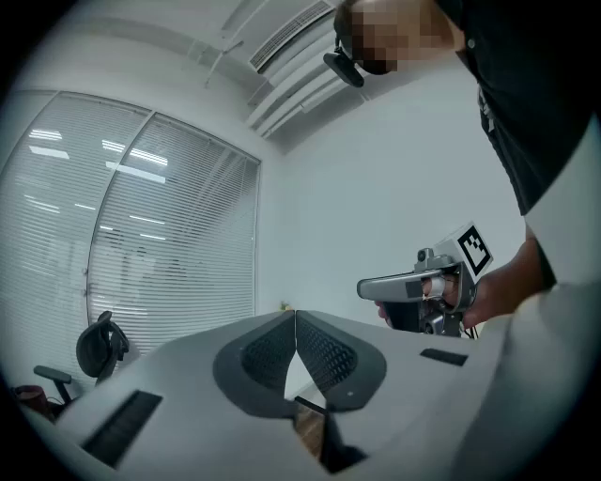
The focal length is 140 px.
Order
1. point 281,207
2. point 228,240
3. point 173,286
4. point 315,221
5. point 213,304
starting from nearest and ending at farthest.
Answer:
point 173,286 → point 213,304 → point 228,240 → point 315,221 → point 281,207

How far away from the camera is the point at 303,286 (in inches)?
44.33

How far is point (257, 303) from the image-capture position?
1.038 meters

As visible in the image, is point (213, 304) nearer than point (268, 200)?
Yes

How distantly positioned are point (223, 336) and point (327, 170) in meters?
1.339

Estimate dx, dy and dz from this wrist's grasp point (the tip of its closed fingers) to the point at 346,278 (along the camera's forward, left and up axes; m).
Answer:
(0.812, -0.310, -0.203)

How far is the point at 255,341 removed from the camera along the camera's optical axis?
0.209 ft

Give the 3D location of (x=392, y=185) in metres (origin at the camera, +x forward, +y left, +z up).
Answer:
(0.826, -0.621, 0.376)

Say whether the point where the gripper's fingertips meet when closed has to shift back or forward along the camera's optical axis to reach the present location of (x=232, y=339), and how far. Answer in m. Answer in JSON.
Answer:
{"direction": "back", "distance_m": 0.049}

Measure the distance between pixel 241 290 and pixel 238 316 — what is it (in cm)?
19.3

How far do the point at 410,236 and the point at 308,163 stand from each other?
1.137 m

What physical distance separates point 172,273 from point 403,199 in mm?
1517

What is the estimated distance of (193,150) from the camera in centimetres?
86.7

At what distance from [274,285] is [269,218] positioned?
61.4cm

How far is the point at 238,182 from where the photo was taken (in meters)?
1.150

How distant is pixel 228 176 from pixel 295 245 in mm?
852

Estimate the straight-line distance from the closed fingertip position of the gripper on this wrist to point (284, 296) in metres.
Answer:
1.222

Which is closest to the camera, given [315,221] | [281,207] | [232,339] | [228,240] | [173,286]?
[232,339]

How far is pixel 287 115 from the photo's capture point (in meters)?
1.189

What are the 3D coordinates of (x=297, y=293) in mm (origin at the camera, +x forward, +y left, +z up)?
(1152, 26, -445)

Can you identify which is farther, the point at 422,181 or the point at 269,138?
the point at 269,138

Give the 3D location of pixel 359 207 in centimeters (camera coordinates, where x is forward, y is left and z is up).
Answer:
(95.3, -42.0, 24.2)

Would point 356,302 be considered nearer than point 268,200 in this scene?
Yes

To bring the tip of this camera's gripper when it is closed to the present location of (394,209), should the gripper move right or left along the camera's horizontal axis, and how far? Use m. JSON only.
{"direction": "right", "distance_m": 0.597}

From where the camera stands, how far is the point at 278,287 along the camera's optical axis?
121.6 centimetres

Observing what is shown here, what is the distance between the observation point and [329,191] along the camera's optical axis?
1134 millimetres

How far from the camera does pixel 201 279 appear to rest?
0.810m
